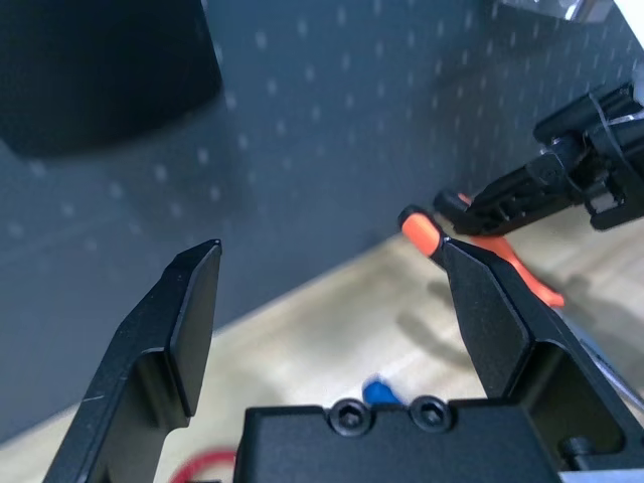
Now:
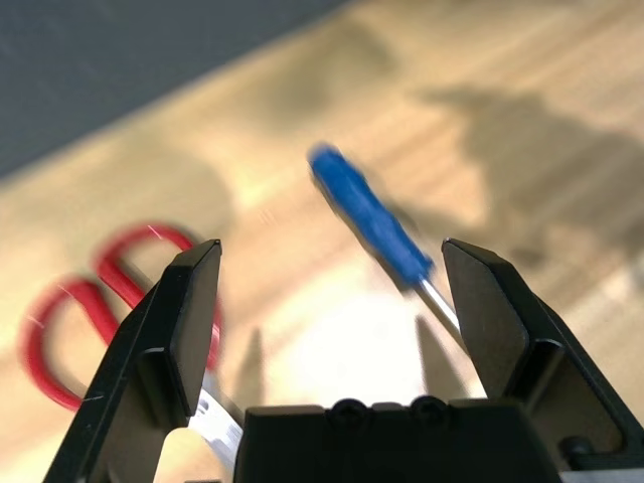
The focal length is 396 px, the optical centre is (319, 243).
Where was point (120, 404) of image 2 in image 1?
on the gripper
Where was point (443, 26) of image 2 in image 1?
hidden
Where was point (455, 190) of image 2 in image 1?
hidden
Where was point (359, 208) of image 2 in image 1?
hidden
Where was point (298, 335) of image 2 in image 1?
out of view
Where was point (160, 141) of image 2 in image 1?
[231, 361]
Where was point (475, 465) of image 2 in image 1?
on the gripper
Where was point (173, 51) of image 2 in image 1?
[252, 293]
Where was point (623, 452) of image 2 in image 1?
on the gripper
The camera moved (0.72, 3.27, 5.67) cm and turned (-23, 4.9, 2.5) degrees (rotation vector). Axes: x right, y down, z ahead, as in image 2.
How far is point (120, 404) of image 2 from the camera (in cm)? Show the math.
Same point in image 1: it moves with the camera, so can't triangulate
Depth ≈ 6.9 cm
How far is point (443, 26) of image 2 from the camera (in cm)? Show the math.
Same point in image 1: hidden, so can't triangulate
Depth ≈ 25.7 cm
